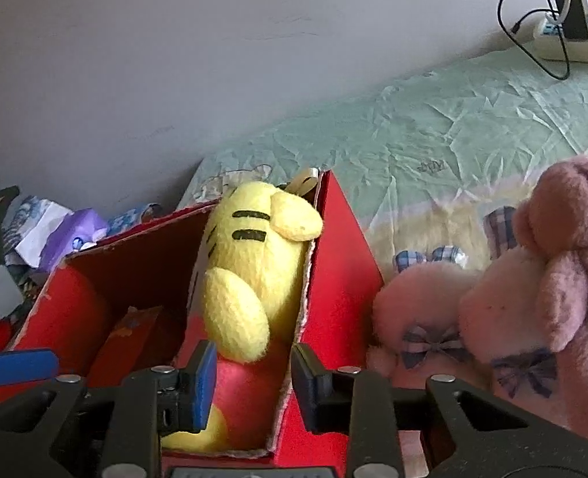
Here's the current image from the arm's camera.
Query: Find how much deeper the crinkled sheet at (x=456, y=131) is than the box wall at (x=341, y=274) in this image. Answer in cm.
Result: The depth offset of the crinkled sheet at (x=456, y=131) relative to the box wall at (x=341, y=274) is 21.0 centimeters.
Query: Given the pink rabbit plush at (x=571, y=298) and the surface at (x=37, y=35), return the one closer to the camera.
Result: When the pink rabbit plush at (x=571, y=298) and the surface at (x=37, y=35) are compared by distance to the camera, the closer is the pink rabbit plush at (x=571, y=298).
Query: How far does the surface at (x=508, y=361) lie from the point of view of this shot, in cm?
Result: From the lens, the surface at (x=508, y=361) is about 20.6 centimeters away.
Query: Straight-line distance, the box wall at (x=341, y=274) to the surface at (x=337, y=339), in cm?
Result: The surface at (x=337, y=339) lies at a distance from the box wall at (x=341, y=274) of about 4.3 centimeters.
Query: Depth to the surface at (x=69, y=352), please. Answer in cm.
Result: Relative to the camera, the surface at (x=69, y=352) sits at a depth of 37.4 centimeters.
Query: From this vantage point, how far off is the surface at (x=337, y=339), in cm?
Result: The surface at (x=337, y=339) lies at roughly 22.8 centimeters from the camera.
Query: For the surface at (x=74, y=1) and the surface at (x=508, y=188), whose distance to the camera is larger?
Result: In this photo, of the surface at (x=74, y=1) and the surface at (x=508, y=188), the more distant one is the surface at (x=74, y=1).
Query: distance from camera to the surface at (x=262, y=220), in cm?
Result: The camera sees the surface at (x=262, y=220) at a depth of 21.9 centimeters.
